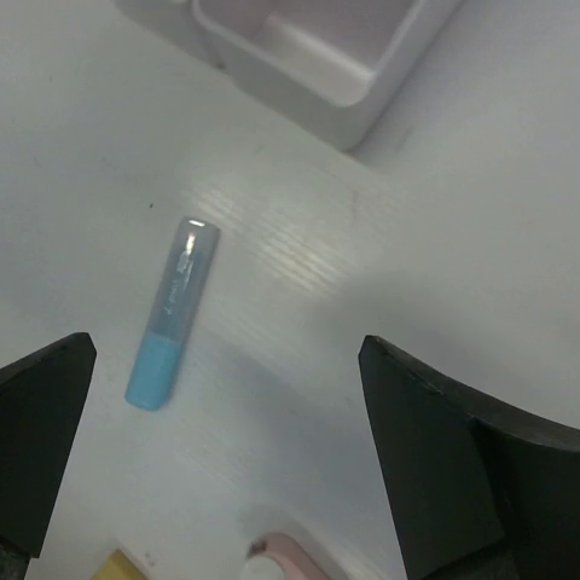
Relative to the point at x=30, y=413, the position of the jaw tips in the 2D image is higher.
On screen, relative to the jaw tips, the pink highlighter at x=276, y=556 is lower.
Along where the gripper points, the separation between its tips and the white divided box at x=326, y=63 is 19.9cm.
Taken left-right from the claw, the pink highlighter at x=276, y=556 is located 2.4cm right.
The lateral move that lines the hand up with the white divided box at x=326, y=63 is 5.4cm right.
